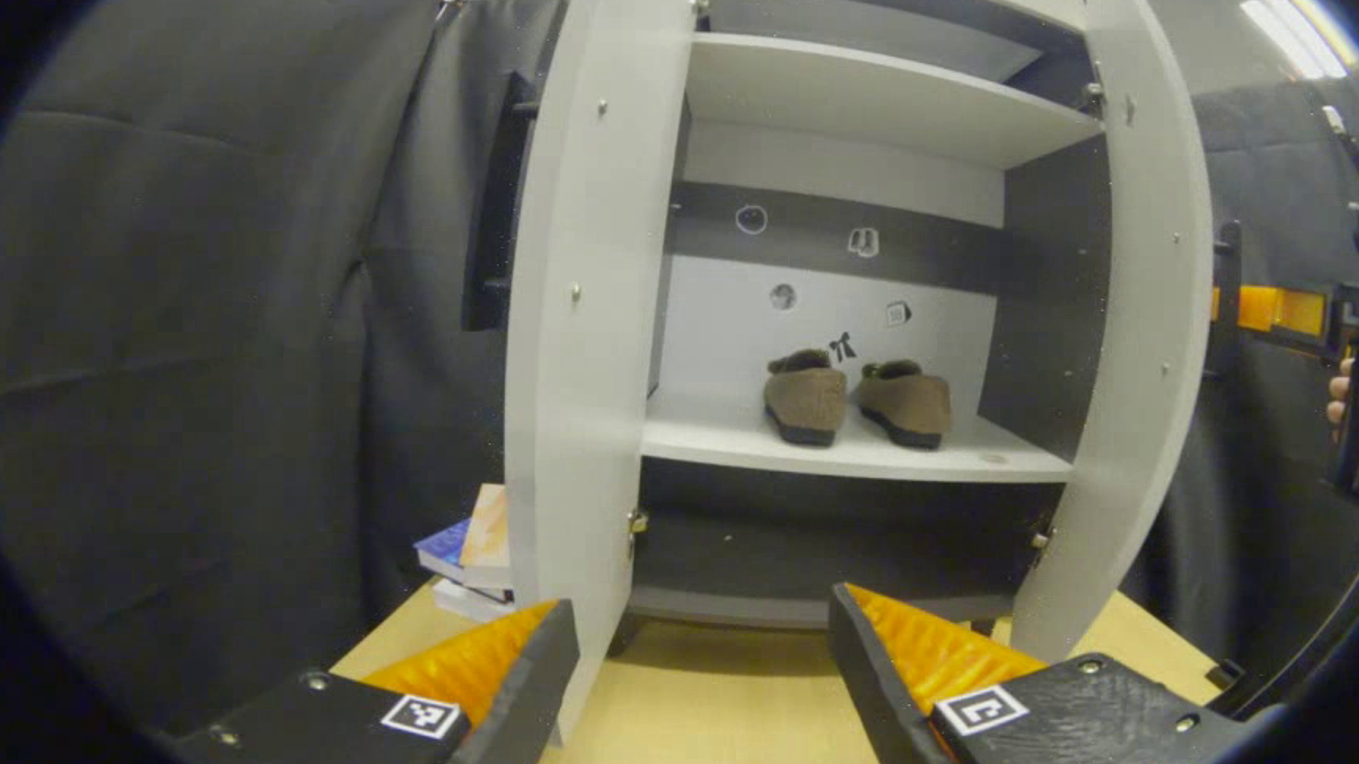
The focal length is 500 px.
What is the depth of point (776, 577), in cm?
52.6
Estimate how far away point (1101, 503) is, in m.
0.363
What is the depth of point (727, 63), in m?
0.475
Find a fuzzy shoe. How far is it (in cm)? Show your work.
Pixel: (807, 385)
Endpoints: (765, 397), (845, 397)
Size in pixels = 845 − 765 = 80 px
True size ≈ 8.9 cm
Depth = focal length × true size / size in pixels = 500 × 8.9 / 80 = 55.6 cm
